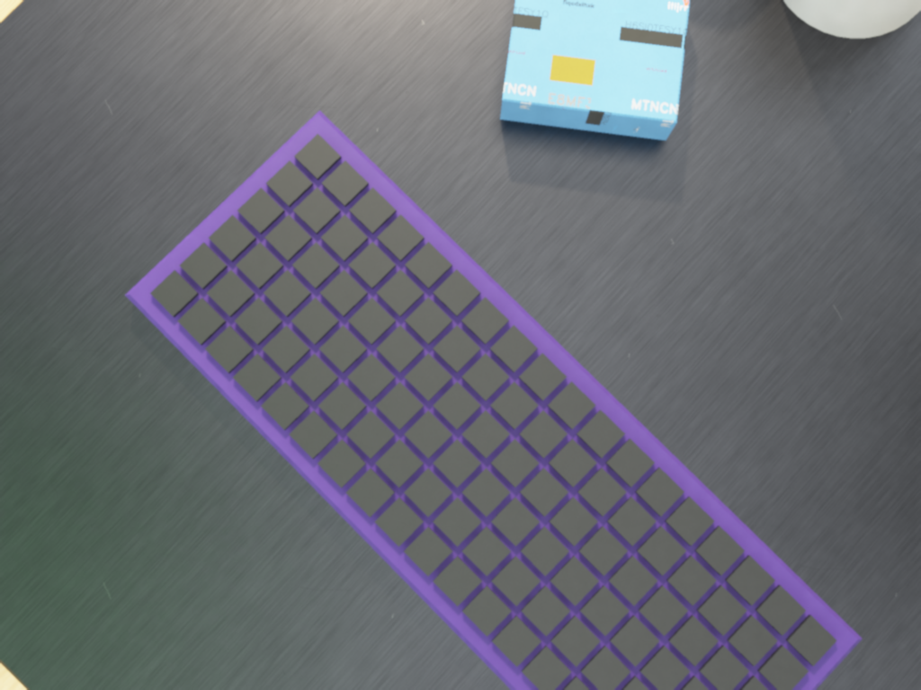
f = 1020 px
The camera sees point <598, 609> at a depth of 18.3 inches.
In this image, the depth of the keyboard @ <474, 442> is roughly 18.7 inches.
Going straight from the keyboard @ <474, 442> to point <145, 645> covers 7.2 inches.
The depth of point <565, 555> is 18.4 inches.
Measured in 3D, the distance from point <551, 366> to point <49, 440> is 9.6 inches.
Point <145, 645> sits 18.9 inches from the camera.
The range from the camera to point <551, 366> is 18.9 inches.
